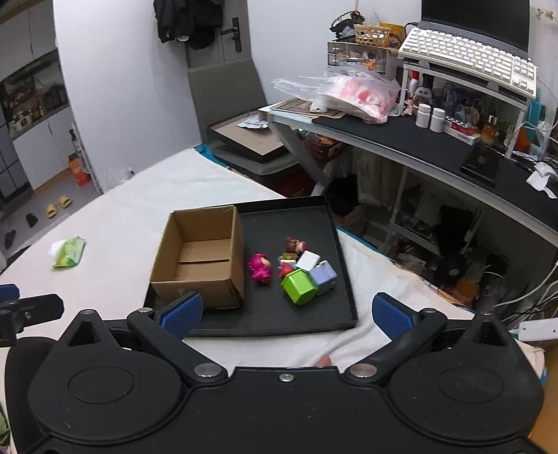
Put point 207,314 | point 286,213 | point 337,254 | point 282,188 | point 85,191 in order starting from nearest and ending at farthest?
point 207,314 < point 337,254 < point 286,213 < point 282,188 < point 85,191

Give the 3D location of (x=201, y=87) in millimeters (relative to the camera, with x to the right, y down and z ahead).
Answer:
(-349, -620, 1022)

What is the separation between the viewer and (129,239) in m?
0.65

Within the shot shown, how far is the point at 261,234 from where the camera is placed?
624mm

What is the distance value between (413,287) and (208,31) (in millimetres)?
1630

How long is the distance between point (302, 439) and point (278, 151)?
0.96 metres

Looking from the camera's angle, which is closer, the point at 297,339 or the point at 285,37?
the point at 297,339

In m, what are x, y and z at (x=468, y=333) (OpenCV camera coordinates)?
(0.060, 0.034, 0.063)

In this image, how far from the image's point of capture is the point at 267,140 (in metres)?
1.03

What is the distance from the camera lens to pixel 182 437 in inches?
1.36

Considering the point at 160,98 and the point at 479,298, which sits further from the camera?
the point at 160,98

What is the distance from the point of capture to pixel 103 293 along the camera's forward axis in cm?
51.8

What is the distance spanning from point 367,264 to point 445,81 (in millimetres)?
566

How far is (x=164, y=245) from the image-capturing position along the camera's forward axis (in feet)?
1.63

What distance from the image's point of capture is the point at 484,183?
0.35 metres

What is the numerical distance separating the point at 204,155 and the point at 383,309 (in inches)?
40.57

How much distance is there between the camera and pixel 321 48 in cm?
87.5

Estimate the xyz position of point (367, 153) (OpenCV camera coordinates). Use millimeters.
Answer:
(295, -246, 823)

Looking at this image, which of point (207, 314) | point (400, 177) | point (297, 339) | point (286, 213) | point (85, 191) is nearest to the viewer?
point (297, 339)

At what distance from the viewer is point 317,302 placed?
48.2 centimetres

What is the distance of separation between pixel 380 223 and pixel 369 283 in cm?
74.0

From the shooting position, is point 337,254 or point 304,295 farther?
point 337,254

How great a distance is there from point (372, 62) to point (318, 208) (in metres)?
0.46
